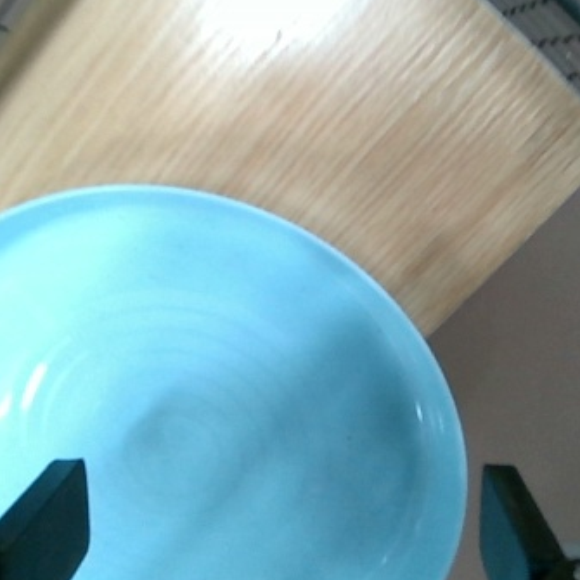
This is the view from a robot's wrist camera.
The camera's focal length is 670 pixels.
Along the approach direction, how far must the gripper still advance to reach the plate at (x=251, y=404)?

0.042 m forward.

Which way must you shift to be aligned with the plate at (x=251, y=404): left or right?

I'm going with left.

